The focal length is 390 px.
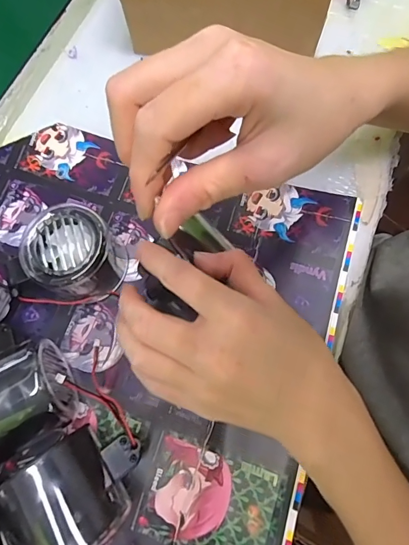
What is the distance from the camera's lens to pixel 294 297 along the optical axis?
0.286 metres

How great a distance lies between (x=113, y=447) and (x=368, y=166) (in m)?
0.267

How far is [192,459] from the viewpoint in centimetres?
26.6

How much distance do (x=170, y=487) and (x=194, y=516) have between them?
21 mm

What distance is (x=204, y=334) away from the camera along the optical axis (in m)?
0.192

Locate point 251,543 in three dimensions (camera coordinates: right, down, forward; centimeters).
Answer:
(2.7, 15.5, 25.5)

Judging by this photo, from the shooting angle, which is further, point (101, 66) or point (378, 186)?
point (101, 66)

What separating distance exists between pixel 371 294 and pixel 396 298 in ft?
0.197

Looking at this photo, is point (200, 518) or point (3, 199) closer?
point (200, 518)

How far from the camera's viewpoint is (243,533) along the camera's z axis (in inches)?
10.10

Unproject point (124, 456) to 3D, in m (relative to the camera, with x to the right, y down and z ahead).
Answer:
(-0.045, 0.102, 0.240)

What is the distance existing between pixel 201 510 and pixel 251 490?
0.032 meters

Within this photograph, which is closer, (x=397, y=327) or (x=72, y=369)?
(x=72, y=369)

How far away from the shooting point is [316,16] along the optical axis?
28.9 centimetres

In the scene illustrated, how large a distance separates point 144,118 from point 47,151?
22.1 centimetres

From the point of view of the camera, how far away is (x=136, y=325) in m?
0.197

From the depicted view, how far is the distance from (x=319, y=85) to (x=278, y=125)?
0.028m

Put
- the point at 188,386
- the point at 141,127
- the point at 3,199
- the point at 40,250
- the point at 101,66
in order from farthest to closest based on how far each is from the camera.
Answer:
1. the point at 101,66
2. the point at 3,199
3. the point at 40,250
4. the point at 188,386
5. the point at 141,127

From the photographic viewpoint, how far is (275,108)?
0.455 ft

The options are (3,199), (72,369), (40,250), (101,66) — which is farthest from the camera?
(101,66)

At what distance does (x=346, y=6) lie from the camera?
13.62 inches

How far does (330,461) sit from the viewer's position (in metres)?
0.214

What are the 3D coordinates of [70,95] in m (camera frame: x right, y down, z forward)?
(-0.123, -0.163, 0.342)
